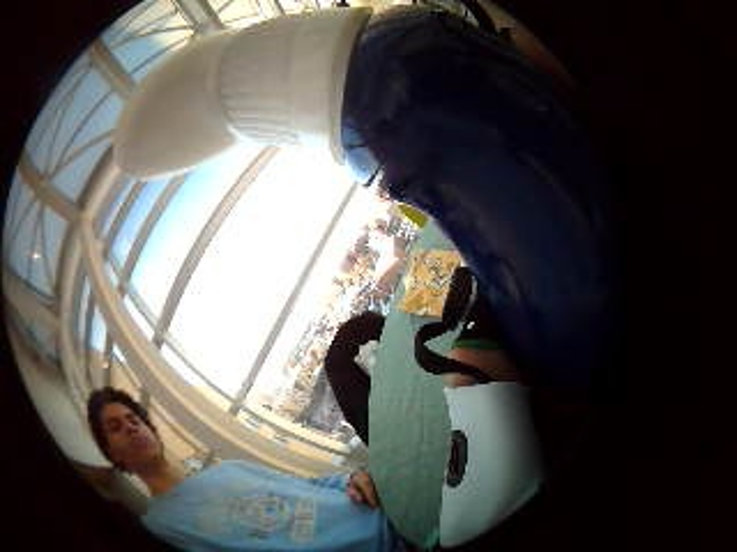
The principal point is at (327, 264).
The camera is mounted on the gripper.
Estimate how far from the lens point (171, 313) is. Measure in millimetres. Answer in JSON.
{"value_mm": 1573}

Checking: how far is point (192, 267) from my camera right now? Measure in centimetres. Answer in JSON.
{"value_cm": 162.3}

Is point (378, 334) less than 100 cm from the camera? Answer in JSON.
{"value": true}

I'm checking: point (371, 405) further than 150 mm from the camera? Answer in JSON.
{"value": true}

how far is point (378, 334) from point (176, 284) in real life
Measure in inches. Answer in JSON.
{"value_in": 80.4}

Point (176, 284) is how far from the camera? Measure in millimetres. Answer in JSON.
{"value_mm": 1566}

